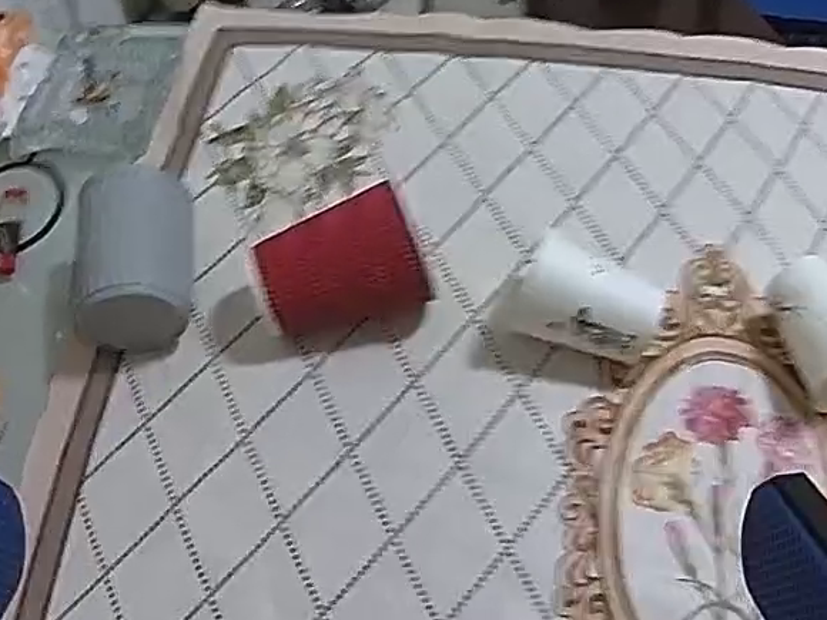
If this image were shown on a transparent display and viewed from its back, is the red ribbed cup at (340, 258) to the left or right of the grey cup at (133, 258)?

left

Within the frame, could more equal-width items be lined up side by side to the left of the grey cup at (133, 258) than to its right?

no

